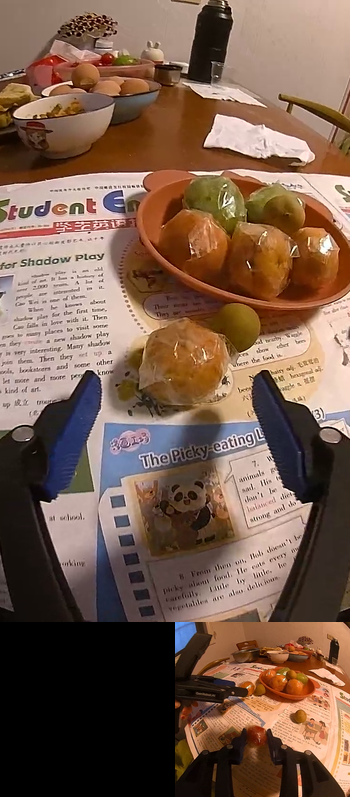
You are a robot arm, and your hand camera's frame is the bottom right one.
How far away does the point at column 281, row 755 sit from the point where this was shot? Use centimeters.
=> I'd say 7cm.
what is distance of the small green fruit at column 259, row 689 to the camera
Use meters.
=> I'd estimate 0.18m.
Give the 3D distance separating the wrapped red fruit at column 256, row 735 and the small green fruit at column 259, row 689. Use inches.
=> My estimate is 4in.
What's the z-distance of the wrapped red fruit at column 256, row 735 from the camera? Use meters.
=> Its depth is about 0.11m.
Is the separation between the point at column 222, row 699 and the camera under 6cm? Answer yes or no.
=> No.
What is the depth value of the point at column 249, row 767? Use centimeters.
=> The depth is 9cm.
